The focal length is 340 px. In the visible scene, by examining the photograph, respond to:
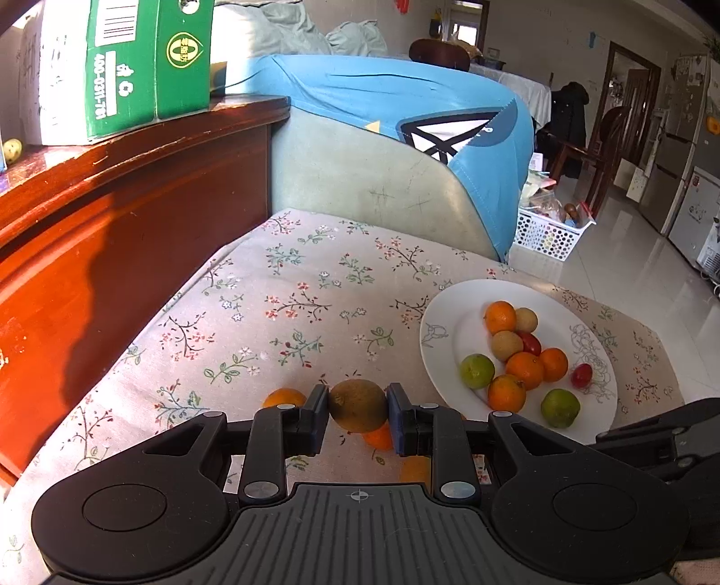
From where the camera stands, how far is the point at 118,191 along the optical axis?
0.645ft

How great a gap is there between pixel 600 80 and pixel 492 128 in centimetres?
480.5

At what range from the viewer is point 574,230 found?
107.4 centimetres

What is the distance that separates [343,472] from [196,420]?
13.3 centimetres

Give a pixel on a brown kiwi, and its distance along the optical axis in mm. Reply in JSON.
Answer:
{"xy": [358, 405], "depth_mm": 146}

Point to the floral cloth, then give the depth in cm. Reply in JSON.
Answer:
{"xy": [270, 293], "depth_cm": 31.8}

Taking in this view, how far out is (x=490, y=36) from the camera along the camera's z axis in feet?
9.922

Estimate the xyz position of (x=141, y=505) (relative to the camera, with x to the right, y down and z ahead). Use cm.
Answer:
(-4.2, 3.7, 4.6)

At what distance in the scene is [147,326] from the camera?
0.898 ft

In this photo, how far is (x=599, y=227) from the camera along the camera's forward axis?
66.36 inches

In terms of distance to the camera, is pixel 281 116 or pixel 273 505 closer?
pixel 273 505

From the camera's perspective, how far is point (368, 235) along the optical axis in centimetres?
40.4

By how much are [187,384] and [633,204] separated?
3.932m

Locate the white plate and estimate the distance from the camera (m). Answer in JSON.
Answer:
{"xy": [599, 405], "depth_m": 0.238}

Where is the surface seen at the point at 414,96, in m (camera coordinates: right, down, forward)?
(0.059, -0.240, 0.316)

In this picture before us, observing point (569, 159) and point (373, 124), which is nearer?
point (373, 124)

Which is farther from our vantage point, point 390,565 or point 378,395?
point 378,395

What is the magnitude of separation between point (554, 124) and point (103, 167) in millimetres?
2643

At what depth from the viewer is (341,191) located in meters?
0.415

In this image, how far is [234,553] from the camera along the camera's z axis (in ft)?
0.130
